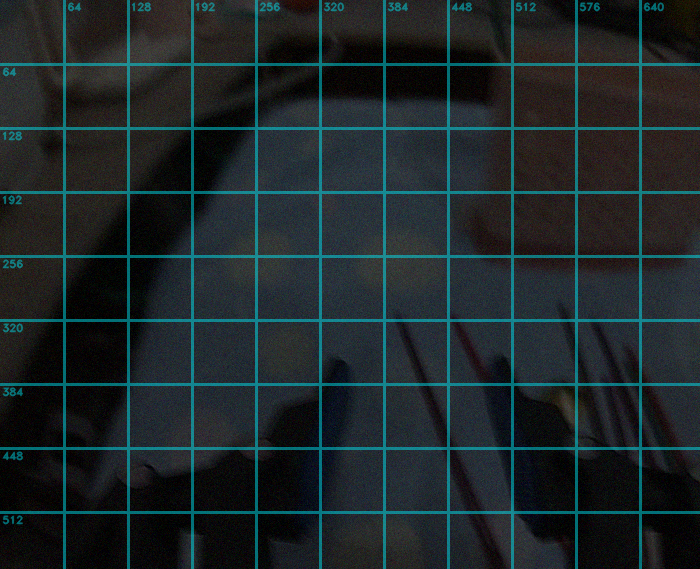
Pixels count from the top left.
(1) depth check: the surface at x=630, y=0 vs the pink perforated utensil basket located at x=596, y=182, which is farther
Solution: The surface at x=630, y=0
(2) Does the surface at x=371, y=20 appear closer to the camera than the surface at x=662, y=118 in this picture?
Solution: No
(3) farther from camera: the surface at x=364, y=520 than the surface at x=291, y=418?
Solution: Yes
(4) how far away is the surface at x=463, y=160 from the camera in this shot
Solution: 37.1cm
